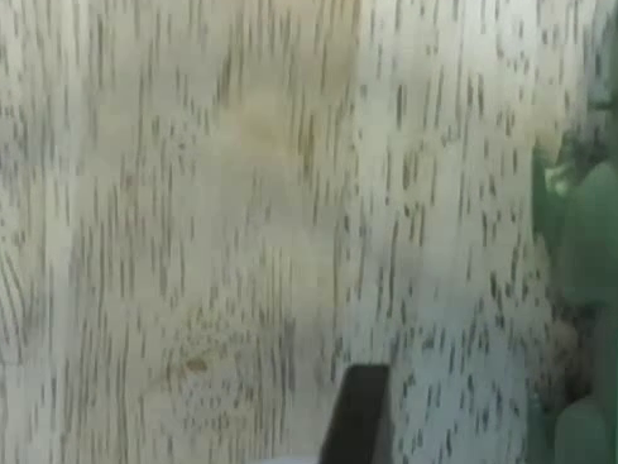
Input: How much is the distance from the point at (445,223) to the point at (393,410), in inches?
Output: 1.7 inches
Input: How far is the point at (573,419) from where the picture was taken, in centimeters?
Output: 17.3 centimeters
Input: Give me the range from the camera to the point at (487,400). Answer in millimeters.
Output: 204 millimeters
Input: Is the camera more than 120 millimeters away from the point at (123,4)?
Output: yes
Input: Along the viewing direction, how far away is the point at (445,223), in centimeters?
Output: 19.7 centimeters
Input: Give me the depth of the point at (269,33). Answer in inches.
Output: 7.5 inches
